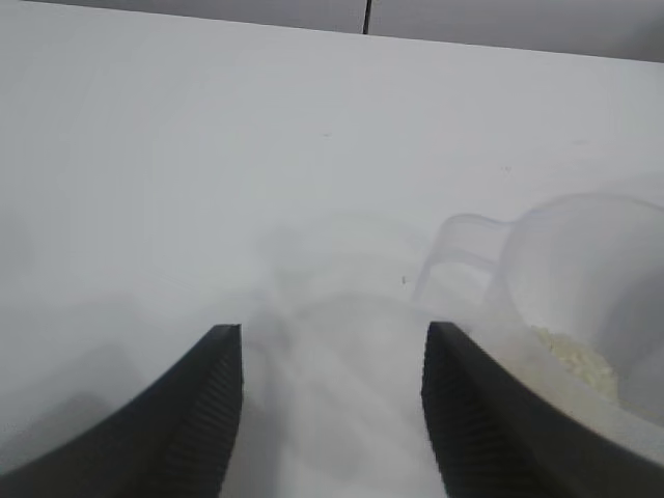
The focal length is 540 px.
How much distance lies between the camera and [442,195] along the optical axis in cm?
25.9

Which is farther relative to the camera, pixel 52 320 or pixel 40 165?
pixel 40 165

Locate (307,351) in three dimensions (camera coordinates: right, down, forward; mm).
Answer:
(-11, 44, 195)

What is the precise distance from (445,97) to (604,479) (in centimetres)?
29.5

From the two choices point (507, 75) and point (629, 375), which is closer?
point (629, 375)

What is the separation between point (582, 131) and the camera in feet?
1.041

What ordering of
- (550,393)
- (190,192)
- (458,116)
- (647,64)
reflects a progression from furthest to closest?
(647,64), (458,116), (190,192), (550,393)

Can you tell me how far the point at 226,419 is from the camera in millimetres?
106

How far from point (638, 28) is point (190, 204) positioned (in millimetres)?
394

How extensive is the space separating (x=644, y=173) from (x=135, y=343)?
270mm

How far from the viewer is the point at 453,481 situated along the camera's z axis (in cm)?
10.1

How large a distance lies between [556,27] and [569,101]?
0.125 meters

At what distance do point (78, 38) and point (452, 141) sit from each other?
0.241 m

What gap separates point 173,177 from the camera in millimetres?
251

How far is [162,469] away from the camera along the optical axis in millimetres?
70

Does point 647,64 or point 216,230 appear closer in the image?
point 216,230

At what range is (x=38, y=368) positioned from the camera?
0.612 feet

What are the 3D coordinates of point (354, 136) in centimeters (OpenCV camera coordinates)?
(0.8, -5.2, 28.9)

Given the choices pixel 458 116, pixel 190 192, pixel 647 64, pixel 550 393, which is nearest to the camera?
pixel 550 393

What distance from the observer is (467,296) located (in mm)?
217

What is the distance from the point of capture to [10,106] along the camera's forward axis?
283mm

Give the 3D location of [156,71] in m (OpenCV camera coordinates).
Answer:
(-0.108, -0.095, 0.317)

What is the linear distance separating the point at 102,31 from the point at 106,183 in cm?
15.2
